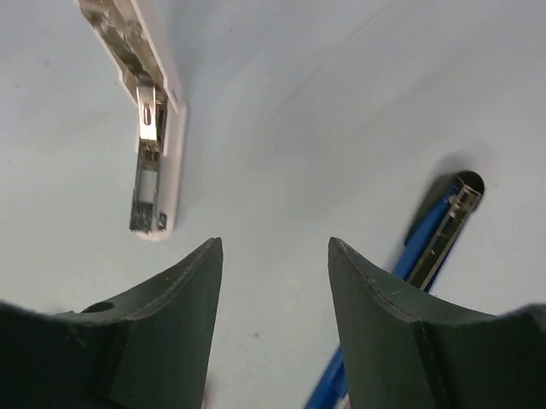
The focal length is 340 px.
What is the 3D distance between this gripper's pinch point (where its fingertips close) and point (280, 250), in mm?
107

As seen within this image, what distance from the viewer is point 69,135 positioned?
0.244 meters

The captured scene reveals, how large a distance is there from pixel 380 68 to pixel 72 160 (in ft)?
0.775

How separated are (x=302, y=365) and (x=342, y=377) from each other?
0.032 metres

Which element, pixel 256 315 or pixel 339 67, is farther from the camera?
pixel 256 315

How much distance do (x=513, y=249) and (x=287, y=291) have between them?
177 mm

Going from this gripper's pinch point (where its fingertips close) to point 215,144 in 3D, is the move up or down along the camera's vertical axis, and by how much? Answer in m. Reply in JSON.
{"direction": "up", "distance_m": 0.063}

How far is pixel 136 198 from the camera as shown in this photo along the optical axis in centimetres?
22.2

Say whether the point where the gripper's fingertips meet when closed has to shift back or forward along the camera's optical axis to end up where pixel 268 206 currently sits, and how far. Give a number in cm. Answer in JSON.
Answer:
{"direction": "forward", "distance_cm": 10.2}

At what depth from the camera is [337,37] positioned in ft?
0.780

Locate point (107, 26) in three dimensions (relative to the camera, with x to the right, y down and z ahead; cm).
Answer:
(-8.0, -8.5, 15.7)

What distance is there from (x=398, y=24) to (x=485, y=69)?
7.2 centimetres

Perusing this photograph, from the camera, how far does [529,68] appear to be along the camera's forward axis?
0.785 ft

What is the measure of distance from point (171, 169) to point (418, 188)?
0.598ft

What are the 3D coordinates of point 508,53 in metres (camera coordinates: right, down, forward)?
(0.168, -0.111, 0.238)

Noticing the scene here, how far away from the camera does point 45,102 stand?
0.792 ft

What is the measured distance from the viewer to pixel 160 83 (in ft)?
0.640

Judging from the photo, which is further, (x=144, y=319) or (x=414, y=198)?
(x=414, y=198)

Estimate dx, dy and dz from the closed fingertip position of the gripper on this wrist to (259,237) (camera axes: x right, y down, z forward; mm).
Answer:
(-12, 6, 105)

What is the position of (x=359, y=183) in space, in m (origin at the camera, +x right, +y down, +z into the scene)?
(0.062, -0.017, 0.250)

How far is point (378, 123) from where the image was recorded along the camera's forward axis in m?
0.245

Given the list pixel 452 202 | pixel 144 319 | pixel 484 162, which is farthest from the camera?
pixel 484 162

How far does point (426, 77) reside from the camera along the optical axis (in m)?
0.241

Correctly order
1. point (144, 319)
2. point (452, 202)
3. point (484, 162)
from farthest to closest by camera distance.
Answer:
point (484, 162)
point (452, 202)
point (144, 319)

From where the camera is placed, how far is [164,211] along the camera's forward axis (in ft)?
0.792

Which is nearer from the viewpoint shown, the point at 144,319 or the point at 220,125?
the point at 144,319

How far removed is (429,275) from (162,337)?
0.683 feet
